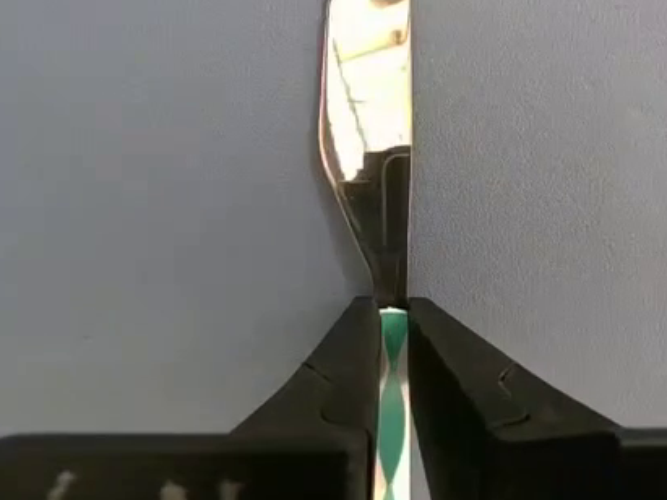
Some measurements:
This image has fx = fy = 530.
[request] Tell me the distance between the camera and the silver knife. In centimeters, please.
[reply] Around 9.8 cm.
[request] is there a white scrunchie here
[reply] no
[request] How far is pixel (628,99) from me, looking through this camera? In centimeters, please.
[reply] It's about 9.8 cm away.
